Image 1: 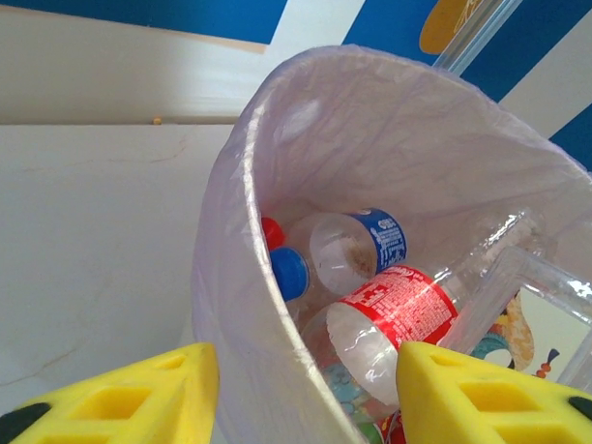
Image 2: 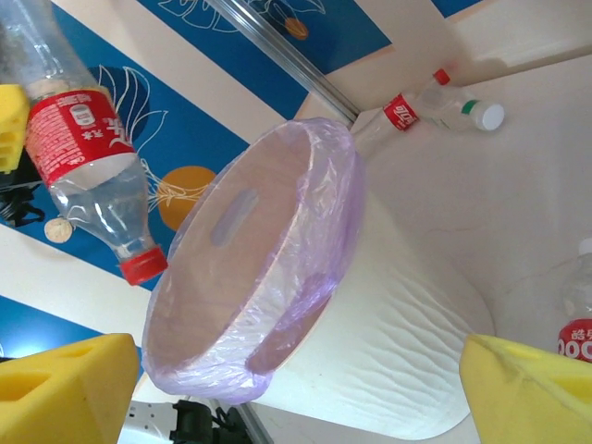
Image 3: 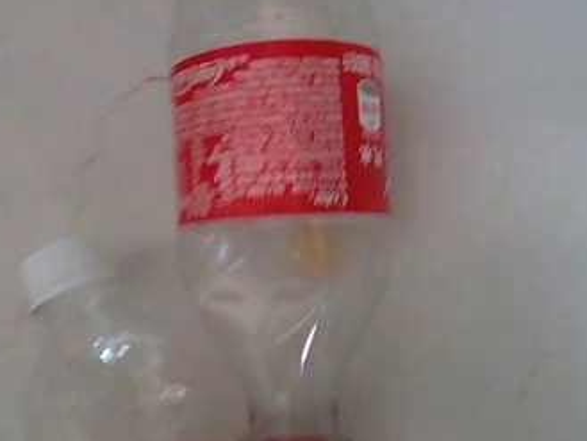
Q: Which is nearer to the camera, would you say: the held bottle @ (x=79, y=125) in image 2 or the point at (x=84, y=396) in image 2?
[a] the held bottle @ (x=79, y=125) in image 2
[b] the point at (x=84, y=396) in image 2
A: [b]
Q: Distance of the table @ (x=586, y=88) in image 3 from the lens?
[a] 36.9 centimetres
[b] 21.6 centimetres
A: [b]
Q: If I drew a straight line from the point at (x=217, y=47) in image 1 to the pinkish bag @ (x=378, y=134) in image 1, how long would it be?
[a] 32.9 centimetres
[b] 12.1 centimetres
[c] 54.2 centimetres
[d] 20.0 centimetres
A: [a]
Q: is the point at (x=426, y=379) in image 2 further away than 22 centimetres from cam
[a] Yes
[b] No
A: [a]
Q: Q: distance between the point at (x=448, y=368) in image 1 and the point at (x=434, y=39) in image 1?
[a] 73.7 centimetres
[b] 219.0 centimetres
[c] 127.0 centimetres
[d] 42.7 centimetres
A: [a]
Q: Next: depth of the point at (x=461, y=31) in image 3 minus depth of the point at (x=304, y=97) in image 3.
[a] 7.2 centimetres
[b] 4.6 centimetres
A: [b]
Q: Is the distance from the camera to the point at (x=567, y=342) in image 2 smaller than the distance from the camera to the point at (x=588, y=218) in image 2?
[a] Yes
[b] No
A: [a]
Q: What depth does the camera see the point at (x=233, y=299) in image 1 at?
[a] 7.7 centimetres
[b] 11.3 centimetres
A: [b]
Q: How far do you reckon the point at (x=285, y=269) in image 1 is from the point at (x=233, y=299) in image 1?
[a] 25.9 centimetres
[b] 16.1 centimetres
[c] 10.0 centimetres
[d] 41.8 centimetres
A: [c]
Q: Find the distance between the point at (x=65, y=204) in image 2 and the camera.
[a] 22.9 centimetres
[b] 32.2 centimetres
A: [a]
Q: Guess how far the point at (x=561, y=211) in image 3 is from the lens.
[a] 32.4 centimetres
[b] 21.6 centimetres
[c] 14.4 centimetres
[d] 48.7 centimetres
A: [b]
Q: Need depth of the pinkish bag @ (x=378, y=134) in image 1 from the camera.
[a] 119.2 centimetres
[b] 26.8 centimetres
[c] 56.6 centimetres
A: [b]
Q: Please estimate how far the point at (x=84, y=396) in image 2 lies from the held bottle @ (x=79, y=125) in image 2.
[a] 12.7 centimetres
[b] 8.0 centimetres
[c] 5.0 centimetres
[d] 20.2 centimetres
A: [d]
